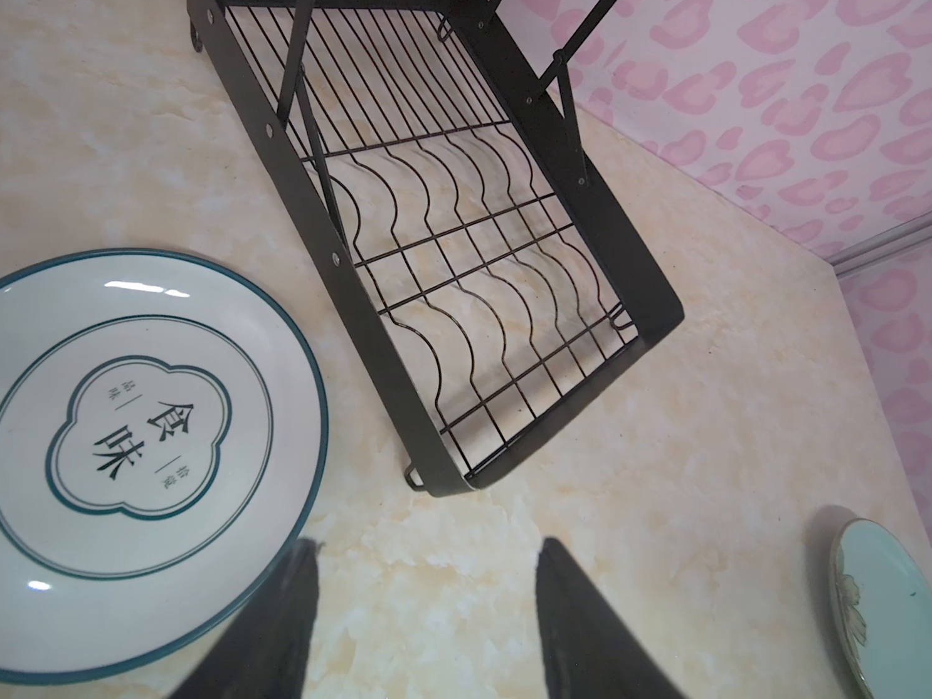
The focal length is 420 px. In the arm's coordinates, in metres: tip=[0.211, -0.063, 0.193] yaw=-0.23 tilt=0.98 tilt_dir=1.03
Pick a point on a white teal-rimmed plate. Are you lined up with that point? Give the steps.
White teal-rimmed plate: pixel (86, 461)
Going straight down, the gripper lands at: (284, 551)
Gap right in the picture ≈ -0.106 m
Gap up in the picture ≈ 0.041 m
Picture right, in the arm's axes = (cos(yaw), sin(yaw)) = (cos(-0.23), sin(-0.23)) = (0.974, -0.228)
Picture up, in the arm's axes = (-sin(yaw), cos(yaw)) = (0.228, 0.974)
Move = gap right × picture right + gap up × picture up = -0.106 × (0.974, -0.228) + 0.041 × (0.228, 0.974) = (-0.094, 0.064) m
New position = tip + move = (0.211, -0.063) + (-0.094, 0.064) = (0.117, 0.001) m
Distance to move = √((-0.094)² + 0.064²) = 0.114 m
Lined up (within 0.02 m)? 0.114 ≥ 0.02, so no
